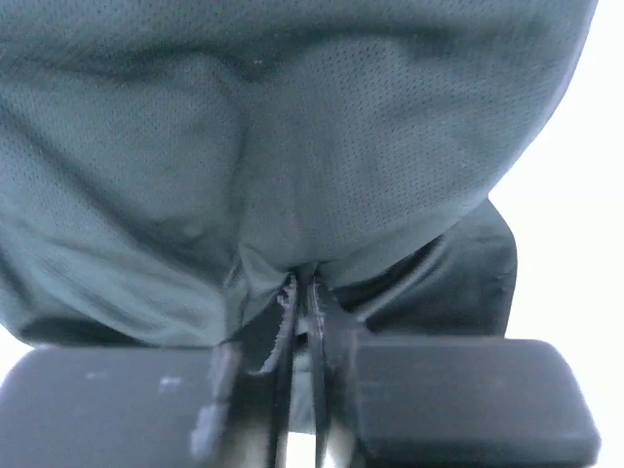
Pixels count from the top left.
Distance (the surface at (503, 92), the surface at (597, 352))	21 cm
the surface at (375, 80) distance from lens	10 cm
more remote of the surface at (503, 92) and the surface at (597, 352)	The surface at (597, 352)
